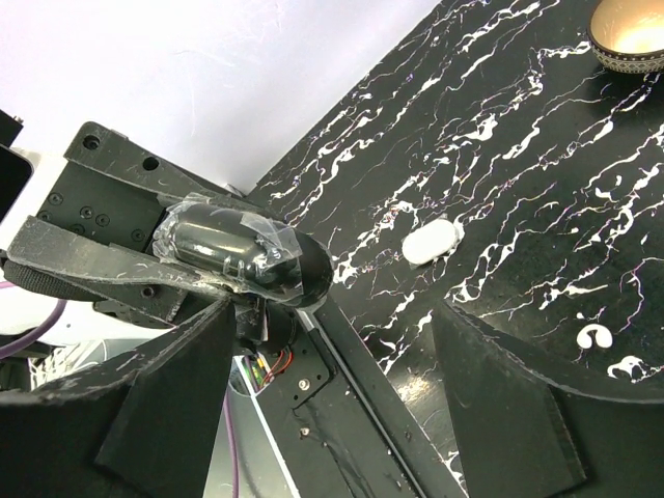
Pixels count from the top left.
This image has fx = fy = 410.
range to pixel [588, 352]:
38 centimetres
range to pixel [632, 220]:
40 centimetres
range to pixel [472, 445]:
11 centimetres
range to pixel [222, 162]:
69 centimetres
range to pixel [481, 199]:
48 centimetres
range to pixel [268, 346]:
50 centimetres
